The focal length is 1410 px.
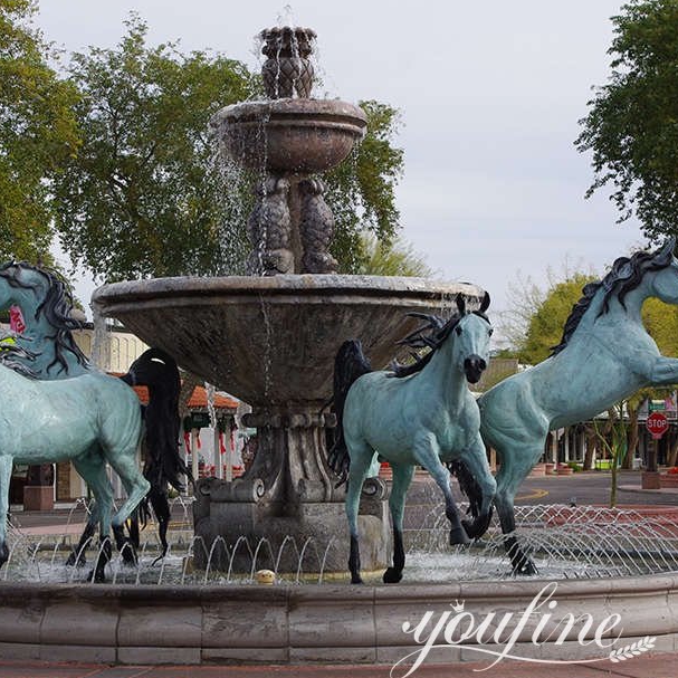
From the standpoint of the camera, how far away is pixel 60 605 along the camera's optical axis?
898 cm

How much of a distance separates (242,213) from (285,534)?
21697mm

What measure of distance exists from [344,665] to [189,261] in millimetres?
34744

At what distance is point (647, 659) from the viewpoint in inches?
356

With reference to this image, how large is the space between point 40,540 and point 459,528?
8.18 metres

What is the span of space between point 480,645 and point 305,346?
3.91 metres

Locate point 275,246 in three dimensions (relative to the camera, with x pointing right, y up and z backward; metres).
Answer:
(-0.62, 0.90, -13.64)

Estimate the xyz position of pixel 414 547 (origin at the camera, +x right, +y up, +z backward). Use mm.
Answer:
(835, -2296, -15494)

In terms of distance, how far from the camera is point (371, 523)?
41.3 ft

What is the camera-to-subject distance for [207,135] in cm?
4200

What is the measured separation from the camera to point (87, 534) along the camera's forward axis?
12.9 m

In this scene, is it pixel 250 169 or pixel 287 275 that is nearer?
pixel 287 275

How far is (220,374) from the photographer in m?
12.6

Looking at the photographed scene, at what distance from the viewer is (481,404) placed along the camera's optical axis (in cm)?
1204

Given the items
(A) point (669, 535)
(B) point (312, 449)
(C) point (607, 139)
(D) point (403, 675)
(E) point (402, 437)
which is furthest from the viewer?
(C) point (607, 139)

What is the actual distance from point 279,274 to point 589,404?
300 cm

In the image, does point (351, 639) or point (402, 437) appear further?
point (402, 437)

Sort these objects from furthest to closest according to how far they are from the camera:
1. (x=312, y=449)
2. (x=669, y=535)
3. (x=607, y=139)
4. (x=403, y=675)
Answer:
(x=607, y=139), (x=669, y=535), (x=312, y=449), (x=403, y=675)

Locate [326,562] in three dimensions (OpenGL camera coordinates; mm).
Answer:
(-108, -1958, -12338)

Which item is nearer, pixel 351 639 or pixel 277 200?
pixel 351 639

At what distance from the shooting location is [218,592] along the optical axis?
8.79 metres

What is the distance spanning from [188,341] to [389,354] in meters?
1.94

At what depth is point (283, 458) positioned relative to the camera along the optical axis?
506 inches
